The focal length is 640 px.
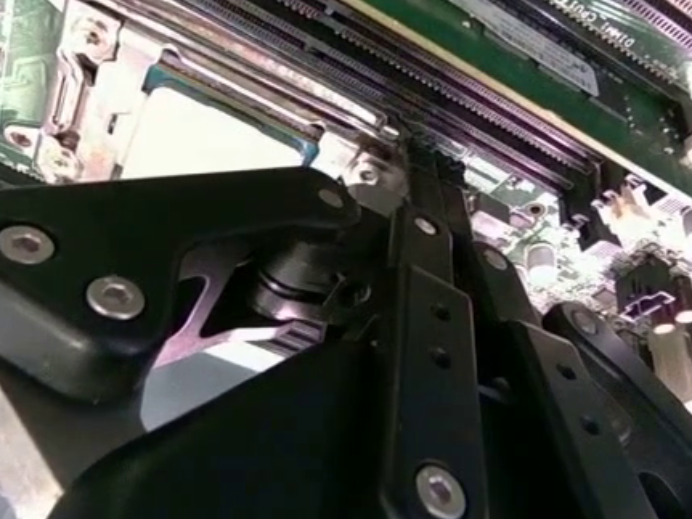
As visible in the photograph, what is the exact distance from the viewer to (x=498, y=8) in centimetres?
10.9

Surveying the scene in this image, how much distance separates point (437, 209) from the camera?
0.131 m

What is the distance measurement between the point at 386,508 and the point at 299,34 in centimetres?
10.0

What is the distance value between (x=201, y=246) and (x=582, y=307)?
7.5 centimetres

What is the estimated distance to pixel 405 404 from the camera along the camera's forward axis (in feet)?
0.235

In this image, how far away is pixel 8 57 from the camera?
152mm

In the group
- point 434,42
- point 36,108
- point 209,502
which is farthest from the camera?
point 36,108

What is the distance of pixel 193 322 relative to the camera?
10.1 cm

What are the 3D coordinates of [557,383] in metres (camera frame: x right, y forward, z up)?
(0.029, 0.087, -0.017)

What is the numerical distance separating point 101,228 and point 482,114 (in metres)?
0.092

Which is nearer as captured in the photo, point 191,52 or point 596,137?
point 596,137

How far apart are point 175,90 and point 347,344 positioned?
8.4 cm

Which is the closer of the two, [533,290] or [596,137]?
[596,137]

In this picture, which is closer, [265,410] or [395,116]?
[265,410]

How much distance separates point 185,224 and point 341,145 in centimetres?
6.8

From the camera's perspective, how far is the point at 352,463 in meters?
0.071

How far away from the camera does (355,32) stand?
0.419 ft

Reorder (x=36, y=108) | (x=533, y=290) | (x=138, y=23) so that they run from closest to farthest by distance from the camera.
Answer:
(x=138, y=23) → (x=36, y=108) → (x=533, y=290)

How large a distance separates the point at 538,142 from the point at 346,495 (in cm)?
10.1

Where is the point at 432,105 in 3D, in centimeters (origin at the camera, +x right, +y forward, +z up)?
(1.9, 13.9, 3.4)

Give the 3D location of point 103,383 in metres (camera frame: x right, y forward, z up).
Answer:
(-0.027, 0.072, -0.014)

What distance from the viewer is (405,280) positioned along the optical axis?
0.309 ft

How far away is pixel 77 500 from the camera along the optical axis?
0.057 meters
